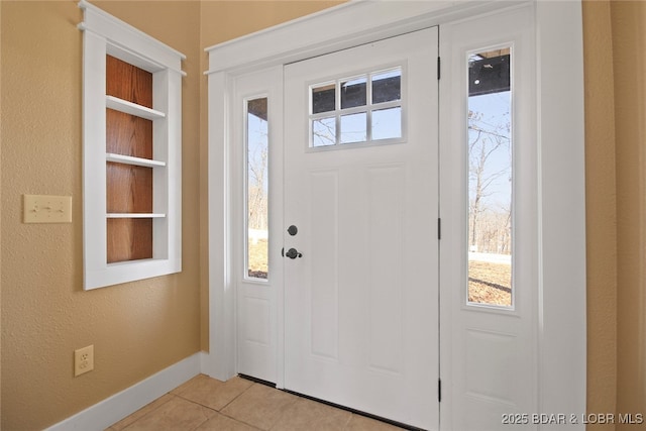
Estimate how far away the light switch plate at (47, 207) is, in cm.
132.8
